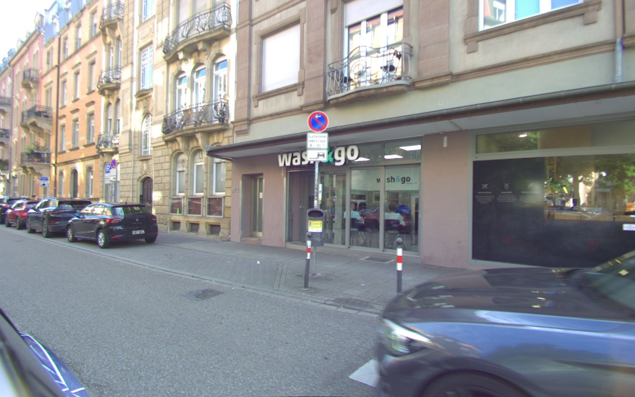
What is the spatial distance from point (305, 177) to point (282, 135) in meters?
2.34

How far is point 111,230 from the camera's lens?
10.3 meters

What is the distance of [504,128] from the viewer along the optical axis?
6.67 metres

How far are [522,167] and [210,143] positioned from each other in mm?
10710

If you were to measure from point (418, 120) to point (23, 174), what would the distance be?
37.0 metres

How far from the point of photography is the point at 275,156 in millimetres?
10711

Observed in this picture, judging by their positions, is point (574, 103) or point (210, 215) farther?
point (210, 215)

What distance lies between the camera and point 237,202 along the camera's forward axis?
39.0 feet

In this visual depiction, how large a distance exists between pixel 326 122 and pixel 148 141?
1376 cm

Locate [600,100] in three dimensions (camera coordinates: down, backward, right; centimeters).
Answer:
(-149, -524, 457)

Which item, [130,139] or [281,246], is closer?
[281,246]

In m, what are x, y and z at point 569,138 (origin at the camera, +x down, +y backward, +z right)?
(-1.05, -6.06, 4.71)

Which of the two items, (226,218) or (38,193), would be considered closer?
(226,218)

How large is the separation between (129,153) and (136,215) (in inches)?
327

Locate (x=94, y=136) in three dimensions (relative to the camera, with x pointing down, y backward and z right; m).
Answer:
(-3.94, -22.11, -14.65)

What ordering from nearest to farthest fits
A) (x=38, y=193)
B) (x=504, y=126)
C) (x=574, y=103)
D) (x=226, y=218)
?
(x=574, y=103), (x=504, y=126), (x=226, y=218), (x=38, y=193)

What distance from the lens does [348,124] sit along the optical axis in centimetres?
755

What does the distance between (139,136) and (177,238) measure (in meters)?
7.11

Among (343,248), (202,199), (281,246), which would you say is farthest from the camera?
(202,199)

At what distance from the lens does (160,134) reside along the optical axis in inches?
605

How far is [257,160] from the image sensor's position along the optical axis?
36.9 ft

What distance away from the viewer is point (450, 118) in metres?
6.49

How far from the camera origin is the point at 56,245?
37.1ft
